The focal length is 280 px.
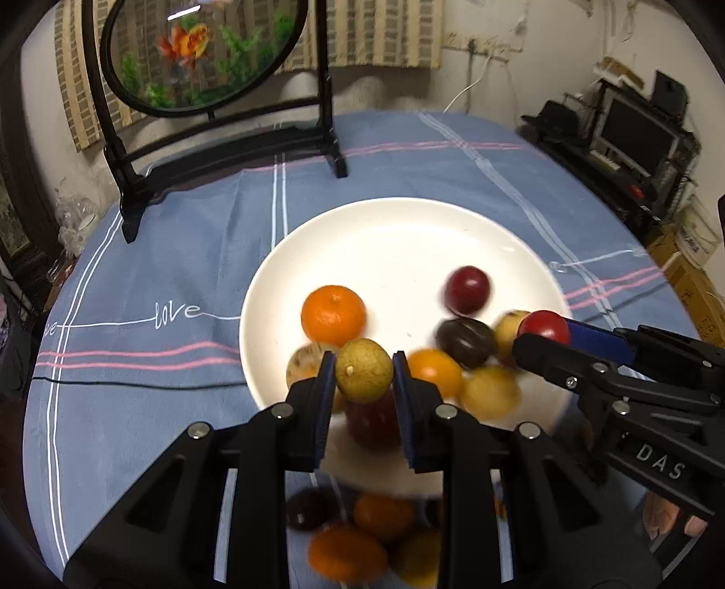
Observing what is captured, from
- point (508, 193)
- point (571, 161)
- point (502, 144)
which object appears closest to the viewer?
point (508, 193)

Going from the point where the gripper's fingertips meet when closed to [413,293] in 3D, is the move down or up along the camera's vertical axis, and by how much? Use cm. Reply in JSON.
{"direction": "up", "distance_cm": 3.0}

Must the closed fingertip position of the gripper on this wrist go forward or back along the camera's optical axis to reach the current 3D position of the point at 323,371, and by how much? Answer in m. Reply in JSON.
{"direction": "back", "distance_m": 0.027}

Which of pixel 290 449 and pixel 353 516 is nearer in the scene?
pixel 290 449

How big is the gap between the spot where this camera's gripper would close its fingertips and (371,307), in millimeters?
94

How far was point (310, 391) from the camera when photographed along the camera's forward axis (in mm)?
91

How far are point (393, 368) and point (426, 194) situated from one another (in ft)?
0.887

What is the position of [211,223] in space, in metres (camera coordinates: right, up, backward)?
(-0.184, 0.078, -0.299)

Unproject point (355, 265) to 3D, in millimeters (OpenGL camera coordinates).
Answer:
(-6, 20, -247)

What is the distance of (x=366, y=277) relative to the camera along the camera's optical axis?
0.784ft

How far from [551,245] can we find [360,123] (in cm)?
41.3

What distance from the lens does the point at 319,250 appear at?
246mm

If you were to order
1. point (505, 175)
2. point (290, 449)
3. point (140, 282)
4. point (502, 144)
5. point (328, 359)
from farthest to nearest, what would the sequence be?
point (502, 144) > point (505, 175) > point (140, 282) > point (328, 359) > point (290, 449)

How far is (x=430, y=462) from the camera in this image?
65mm

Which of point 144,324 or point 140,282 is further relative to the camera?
point 140,282

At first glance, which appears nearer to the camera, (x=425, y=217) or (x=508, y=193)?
(x=425, y=217)

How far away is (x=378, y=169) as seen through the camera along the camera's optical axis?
1.221 ft

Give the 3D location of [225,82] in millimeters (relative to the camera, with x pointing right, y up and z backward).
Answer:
(-187, 281, -270)

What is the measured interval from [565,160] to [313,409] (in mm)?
1243

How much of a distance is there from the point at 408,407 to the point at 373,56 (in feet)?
3.171

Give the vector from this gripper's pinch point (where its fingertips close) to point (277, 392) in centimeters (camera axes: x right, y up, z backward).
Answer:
(-5.3, -3.1, -3.1)

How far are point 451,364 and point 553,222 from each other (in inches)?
10.71

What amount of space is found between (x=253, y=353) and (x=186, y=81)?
0.373 m

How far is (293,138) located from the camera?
37.1cm

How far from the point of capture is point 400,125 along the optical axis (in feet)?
1.536

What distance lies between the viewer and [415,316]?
0.711 ft

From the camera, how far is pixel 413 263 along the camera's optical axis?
0.817 ft
